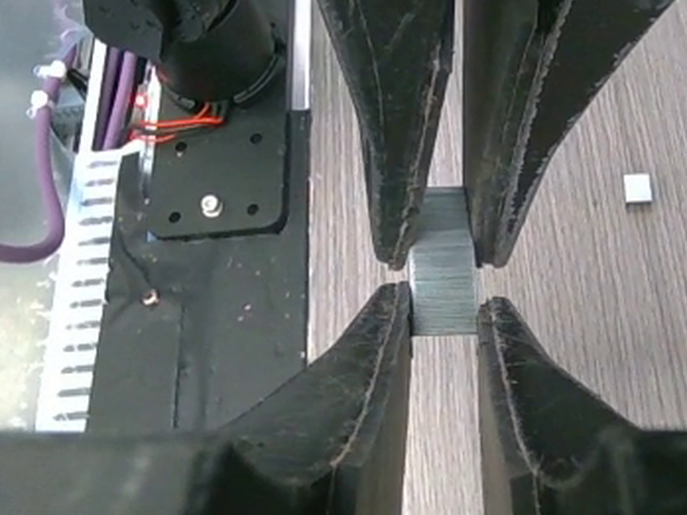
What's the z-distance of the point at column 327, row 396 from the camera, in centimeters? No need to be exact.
~9 cm

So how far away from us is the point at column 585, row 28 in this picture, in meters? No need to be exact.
~0.10 m

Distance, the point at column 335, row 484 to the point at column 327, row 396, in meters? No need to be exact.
~0.03 m

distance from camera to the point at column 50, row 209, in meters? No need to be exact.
~0.40 m

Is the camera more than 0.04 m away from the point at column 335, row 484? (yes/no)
yes

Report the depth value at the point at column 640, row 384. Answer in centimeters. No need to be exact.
~32 cm

